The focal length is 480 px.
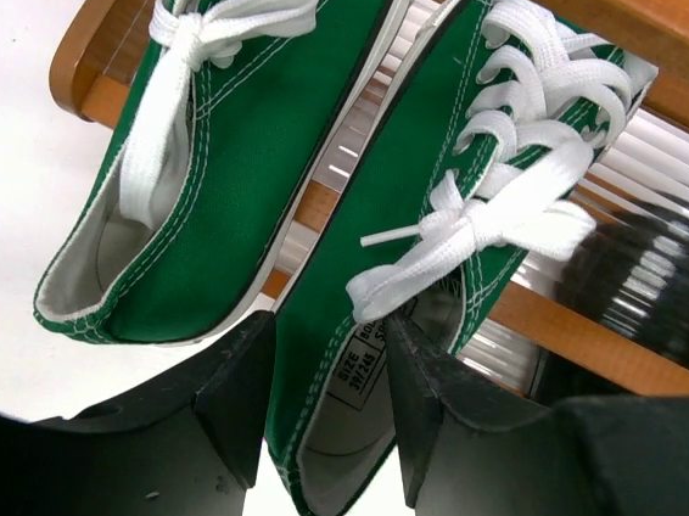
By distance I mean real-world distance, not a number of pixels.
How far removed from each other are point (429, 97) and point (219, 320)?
0.370 ft

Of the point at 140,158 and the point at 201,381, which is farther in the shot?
the point at 140,158

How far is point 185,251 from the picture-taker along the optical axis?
0.155 meters

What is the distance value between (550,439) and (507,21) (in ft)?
0.535

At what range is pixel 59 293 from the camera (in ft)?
0.436

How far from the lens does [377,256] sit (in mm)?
151

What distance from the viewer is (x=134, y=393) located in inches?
3.36

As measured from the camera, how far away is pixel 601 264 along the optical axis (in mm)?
332

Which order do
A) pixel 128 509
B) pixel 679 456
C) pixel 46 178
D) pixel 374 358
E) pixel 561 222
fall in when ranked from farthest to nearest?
1. pixel 46 178
2. pixel 374 358
3. pixel 561 222
4. pixel 128 509
5. pixel 679 456

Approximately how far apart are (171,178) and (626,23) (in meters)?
0.123

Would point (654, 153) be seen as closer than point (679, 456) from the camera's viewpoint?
No

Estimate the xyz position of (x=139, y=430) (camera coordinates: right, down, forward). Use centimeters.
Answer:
(-2.6, 2.2, 6.0)

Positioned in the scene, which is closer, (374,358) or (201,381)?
(201,381)

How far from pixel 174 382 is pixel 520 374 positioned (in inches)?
12.53

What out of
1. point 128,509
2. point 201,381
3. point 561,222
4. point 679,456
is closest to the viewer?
point 679,456

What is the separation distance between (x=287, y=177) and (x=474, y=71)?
0.250 ft

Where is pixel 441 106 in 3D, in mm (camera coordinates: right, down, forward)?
(34, -54, 170)

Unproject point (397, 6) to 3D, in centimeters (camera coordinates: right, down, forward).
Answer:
(2.2, -10.3, 19.5)

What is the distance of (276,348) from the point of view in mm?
149

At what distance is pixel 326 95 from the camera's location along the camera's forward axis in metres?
0.182

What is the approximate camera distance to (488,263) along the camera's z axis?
0.141 metres

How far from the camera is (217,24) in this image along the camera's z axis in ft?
0.427

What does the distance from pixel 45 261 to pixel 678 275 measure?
0.459 m
